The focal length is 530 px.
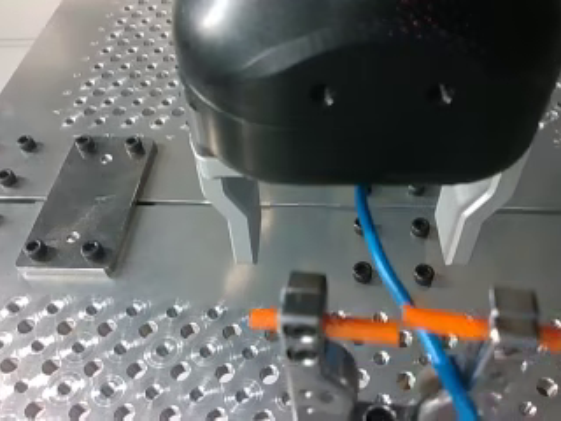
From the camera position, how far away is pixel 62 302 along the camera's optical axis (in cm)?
27.2

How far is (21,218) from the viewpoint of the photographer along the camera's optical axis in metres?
0.311

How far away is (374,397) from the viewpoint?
0.742 ft

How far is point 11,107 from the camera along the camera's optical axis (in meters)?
0.379

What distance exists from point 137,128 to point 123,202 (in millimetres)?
68

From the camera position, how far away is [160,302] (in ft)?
0.874

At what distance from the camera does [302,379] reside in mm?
81

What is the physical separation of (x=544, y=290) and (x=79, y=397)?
0.221m

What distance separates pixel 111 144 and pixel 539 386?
0.890 feet

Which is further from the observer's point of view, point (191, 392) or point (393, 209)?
point (393, 209)

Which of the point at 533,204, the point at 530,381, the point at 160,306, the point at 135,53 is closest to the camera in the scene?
the point at 530,381

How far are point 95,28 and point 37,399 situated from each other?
302mm

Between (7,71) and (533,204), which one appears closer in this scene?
(533,204)

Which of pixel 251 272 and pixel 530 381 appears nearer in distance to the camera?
pixel 530 381

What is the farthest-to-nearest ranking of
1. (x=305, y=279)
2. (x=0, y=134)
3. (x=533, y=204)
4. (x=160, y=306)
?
1. (x=0, y=134)
2. (x=533, y=204)
3. (x=160, y=306)
4. (x=305, y=279)

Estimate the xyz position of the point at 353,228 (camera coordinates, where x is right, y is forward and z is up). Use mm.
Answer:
(39, 286, -10)

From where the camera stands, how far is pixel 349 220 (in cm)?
29.0

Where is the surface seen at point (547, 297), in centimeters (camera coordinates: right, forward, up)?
(12.8, 24.9, -4.2)

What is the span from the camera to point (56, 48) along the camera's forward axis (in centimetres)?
42.3

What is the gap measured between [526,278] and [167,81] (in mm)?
268

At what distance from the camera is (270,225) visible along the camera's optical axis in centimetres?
29.3

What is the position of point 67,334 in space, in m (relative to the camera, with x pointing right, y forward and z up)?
(-0.101, 0.260, -0.059)

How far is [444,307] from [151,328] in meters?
0.141
